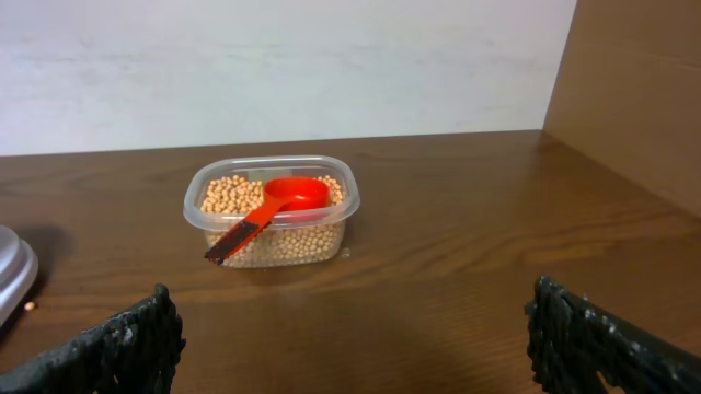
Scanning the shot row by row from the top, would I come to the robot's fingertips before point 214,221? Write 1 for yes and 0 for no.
0

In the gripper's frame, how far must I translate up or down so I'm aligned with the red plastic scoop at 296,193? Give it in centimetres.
7.7 down

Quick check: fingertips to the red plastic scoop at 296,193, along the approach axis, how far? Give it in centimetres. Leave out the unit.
25.7

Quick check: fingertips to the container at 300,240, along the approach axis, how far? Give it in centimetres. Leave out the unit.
20.5

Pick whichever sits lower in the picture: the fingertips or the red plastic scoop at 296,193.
the fingertips

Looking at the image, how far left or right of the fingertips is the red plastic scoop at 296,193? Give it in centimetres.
5.3 left

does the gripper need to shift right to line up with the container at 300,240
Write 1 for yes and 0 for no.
0

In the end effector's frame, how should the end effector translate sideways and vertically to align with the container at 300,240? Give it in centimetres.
4.3 left, 10.0 down

